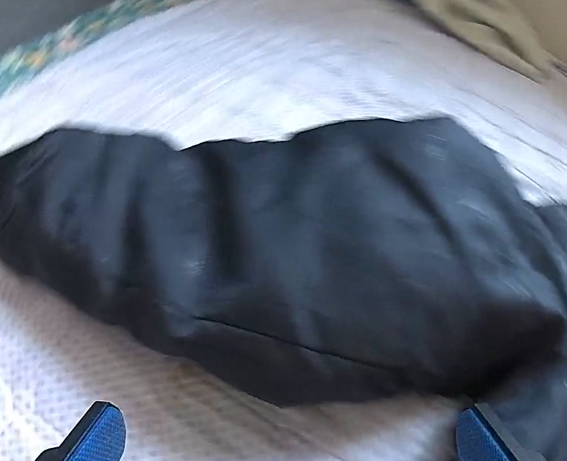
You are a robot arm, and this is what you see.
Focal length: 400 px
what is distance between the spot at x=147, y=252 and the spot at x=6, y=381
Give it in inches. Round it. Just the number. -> 5
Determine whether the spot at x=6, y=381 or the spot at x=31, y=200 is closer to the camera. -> spot at x=6, y=381
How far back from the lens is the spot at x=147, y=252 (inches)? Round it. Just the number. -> 8
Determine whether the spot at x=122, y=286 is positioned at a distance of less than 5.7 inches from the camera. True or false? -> False
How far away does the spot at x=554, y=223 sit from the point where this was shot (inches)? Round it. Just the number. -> 12
